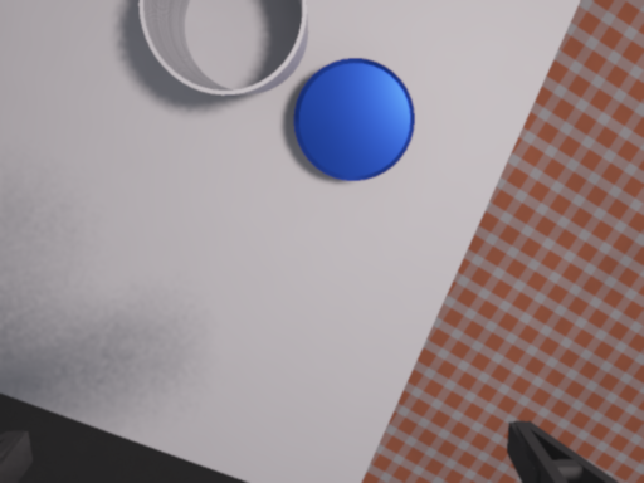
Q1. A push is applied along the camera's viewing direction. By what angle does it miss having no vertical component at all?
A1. Around 78°.

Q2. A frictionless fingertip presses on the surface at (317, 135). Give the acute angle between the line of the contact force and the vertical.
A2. Around 0°.

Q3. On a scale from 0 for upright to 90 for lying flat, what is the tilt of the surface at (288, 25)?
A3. Around 90°.

